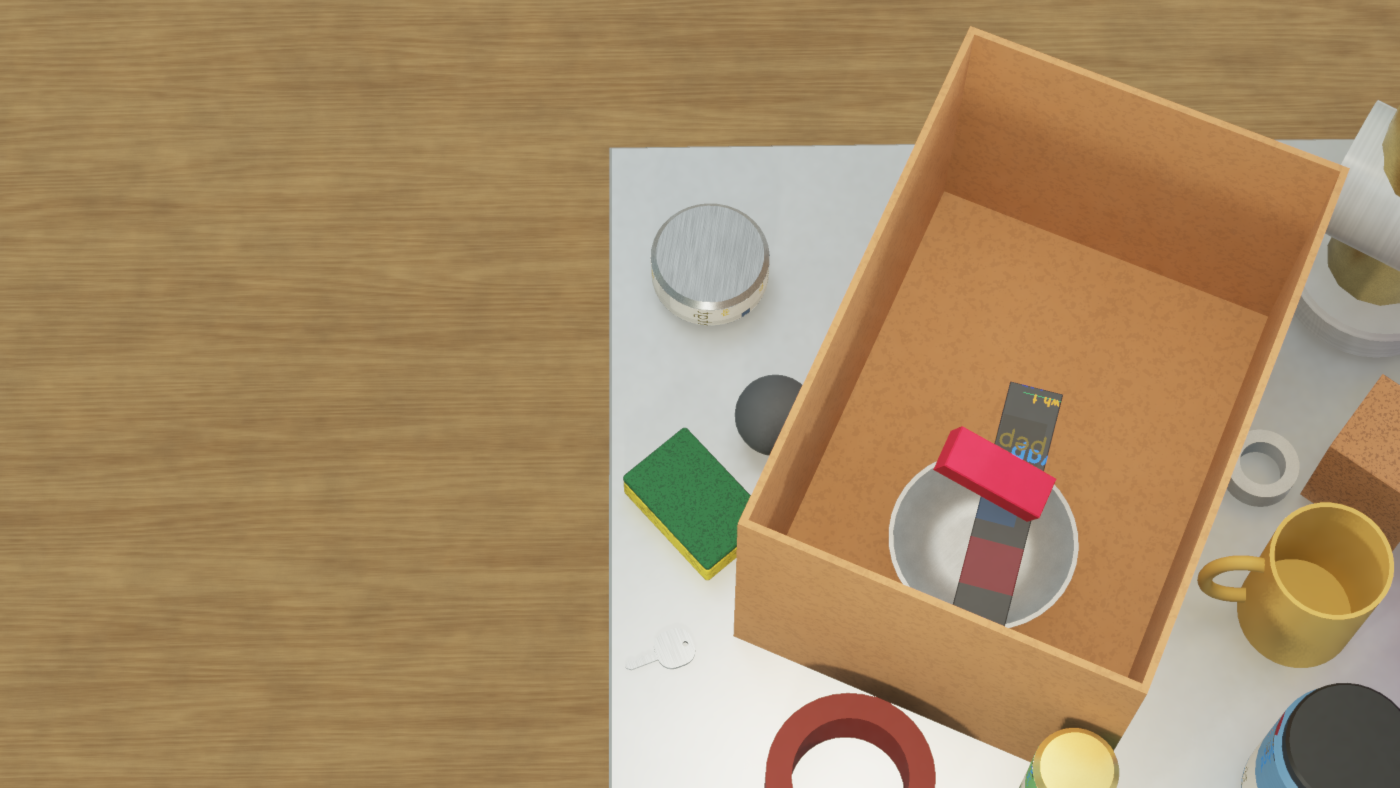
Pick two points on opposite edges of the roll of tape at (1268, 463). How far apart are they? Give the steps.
Physical span ~ 5.4 cm
Endpoints: (1253, 505), (1280, 435)
Span in the image = sqrt((1280 - 1253)**2 + (505 - 435)**2) = 75 px
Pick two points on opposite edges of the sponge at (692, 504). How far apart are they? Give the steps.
Physical span ~ 6.2 cm
Endpoints: (662, 532), (728, 472)
Span in the image = sqrt((728 - 662)**2 + (532 - 472)**2) = 89 px
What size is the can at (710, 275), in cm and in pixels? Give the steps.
Physical span ~ 8.9 cm
Endpoints: (710, 203), (710, 325)
Span in the image = 325 - 203 = 122 px
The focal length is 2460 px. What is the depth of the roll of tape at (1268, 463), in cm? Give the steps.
Distance = focal length * physical span / span in the image = 2460 * 5.4 / 75 = 177.1 cm
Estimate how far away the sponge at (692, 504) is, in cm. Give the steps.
Distance = focal length * physical span / span in the image = 2460 * 6.2 / 89 = 171.4 cm
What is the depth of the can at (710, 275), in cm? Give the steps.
Distance = focal length * physical span / span in the image = 2460 * 8.9 / 122 = 179.5 cm
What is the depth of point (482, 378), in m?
2.518
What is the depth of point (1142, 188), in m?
1.687
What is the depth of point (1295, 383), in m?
1.749
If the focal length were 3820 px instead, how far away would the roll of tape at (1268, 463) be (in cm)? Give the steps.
Distance = focal length * physical span / span in the image = 3820 * 5.4 / 75 = 275.0 cm
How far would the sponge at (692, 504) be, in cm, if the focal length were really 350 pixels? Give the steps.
Distance = focal length * physical span / span in the image = 350 * 6.2 / 89 = 24.4 cm
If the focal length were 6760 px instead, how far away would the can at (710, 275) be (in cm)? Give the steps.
Distance = focal length * physical span / span in the image = 6760 * 8.9 / 122 = 493.1 cm
